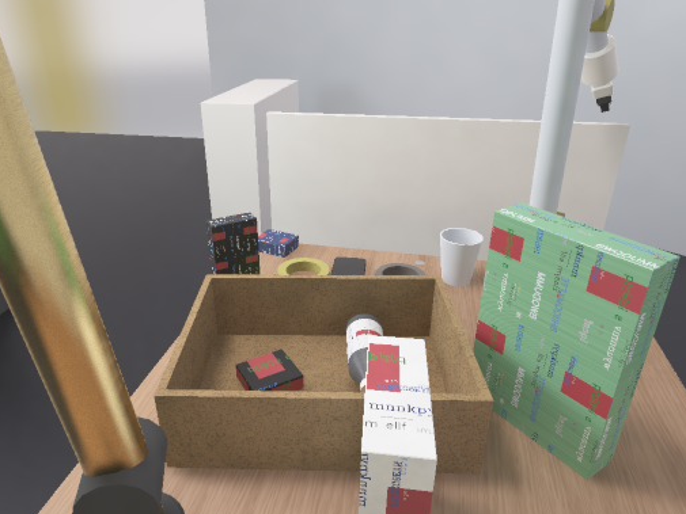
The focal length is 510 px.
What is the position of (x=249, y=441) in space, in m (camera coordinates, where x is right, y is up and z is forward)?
(-0.118, -0.230, 0.637)

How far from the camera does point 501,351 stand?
0.725 m

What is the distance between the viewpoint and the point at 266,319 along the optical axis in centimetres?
89.9

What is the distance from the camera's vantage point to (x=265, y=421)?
62.2cm

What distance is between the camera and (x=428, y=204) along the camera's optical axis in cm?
133.8

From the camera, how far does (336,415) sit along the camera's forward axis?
621 millimetres

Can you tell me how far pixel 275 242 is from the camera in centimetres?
119.6

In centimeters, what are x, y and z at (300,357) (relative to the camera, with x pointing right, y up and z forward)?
(-7.3, -16.8, 86.1)

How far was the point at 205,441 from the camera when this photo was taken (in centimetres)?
63.5

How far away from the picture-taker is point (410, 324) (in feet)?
2.995

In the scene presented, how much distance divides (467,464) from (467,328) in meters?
0.328

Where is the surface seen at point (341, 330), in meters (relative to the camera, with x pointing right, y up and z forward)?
(-0.005, -0.129, 0.914)

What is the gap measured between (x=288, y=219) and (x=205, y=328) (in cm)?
65.1

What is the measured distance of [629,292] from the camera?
560 mm
